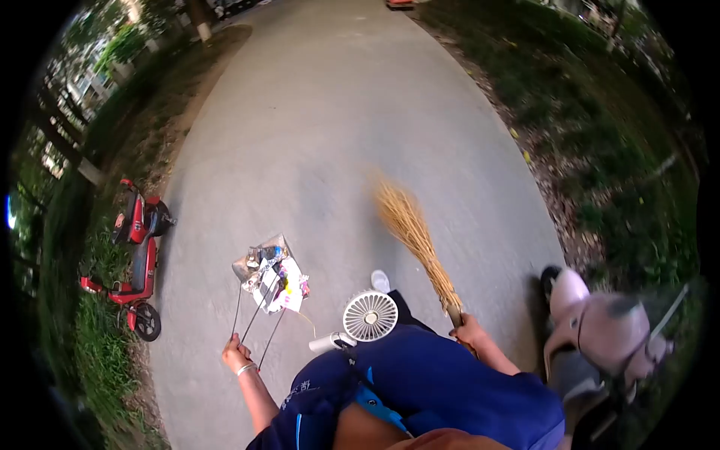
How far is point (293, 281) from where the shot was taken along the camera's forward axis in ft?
2.78

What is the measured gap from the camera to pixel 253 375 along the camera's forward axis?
1.329ft

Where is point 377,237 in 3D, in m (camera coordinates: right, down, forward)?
(0.085, 0.074, 1.416)

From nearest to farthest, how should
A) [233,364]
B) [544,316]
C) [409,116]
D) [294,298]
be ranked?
[233,364]
[294,298]
[544,316]
[409,116]

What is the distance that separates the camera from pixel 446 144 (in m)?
1.65

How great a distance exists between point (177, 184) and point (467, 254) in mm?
2910

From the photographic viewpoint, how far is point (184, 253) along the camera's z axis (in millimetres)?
1637

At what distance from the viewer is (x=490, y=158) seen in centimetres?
152.2

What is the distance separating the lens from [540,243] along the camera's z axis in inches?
49.95

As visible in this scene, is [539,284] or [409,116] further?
[409,116]

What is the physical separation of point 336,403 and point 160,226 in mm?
2298

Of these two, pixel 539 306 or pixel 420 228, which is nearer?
pixel 420 228

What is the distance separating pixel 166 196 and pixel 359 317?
2850mm

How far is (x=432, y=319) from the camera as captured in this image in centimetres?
125.6

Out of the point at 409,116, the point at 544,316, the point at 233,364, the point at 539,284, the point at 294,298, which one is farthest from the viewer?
the point at 409,116

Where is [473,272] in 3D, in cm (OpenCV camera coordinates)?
(69.0, 29.6, 131.5)

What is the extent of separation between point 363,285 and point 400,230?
544mm

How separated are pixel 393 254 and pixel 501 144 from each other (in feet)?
4.10

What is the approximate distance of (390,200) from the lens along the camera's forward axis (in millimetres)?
1082

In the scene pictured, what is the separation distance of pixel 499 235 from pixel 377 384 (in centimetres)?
142.3

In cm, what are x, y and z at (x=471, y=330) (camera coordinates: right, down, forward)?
(26.5, 25.8, 47.8)

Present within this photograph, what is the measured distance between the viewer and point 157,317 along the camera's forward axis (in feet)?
4.30

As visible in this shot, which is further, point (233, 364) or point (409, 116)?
point (409, 116)
